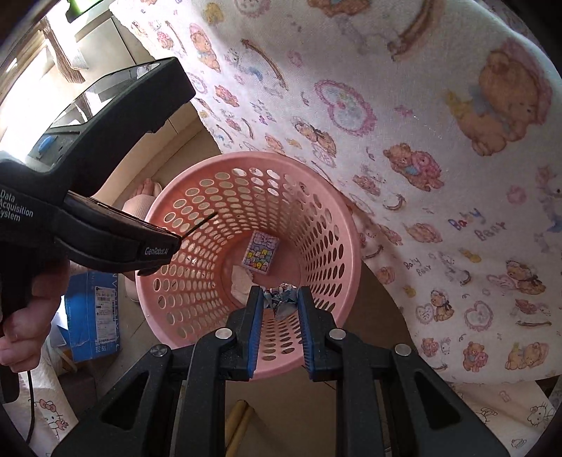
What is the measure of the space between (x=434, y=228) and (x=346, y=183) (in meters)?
0.085

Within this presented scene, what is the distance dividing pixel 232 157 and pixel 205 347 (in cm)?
20.9

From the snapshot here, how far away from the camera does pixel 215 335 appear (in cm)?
7.5

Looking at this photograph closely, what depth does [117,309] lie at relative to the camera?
390 millimetres

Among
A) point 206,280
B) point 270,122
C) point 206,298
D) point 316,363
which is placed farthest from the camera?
point 206,280

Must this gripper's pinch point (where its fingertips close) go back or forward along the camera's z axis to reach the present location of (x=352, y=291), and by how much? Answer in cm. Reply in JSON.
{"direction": "forward", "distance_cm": 6.3}

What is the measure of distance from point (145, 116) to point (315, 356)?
4.56 inches

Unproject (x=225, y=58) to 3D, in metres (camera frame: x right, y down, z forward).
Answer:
(-0.036, -0.116, 0.102)

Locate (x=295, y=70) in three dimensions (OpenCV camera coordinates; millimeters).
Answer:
(7, -81, 82)

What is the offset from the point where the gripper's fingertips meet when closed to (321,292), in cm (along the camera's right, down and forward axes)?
(5.2, 3.6, 14.1)

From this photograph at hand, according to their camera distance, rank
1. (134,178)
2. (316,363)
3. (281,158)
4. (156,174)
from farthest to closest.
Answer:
(156,174) > (134,178) > (281,158) > (316,363)

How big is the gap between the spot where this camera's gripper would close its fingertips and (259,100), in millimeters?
137

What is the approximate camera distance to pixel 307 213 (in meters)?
0.284

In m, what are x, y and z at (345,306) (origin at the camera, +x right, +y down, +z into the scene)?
(0.061, 0.065, 0.189)

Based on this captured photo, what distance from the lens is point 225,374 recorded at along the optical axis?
0.064m

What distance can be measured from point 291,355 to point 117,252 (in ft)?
0.598

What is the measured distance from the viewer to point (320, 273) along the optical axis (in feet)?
0.976

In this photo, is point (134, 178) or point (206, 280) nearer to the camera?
point (206, 280)

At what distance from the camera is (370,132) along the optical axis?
90 mm

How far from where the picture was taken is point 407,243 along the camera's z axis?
0.185 metres

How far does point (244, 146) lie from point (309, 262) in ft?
0.697

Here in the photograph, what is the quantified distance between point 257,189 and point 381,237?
17.1cm

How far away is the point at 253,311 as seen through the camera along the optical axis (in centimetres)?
9.6

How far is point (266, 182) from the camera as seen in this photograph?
0.272 metres

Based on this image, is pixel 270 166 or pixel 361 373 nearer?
pixel 361 373

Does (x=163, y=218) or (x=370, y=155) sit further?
(x=163, y=218)

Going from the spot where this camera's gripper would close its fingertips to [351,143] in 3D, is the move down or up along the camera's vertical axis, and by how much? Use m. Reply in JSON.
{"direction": "up", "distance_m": 0.090}
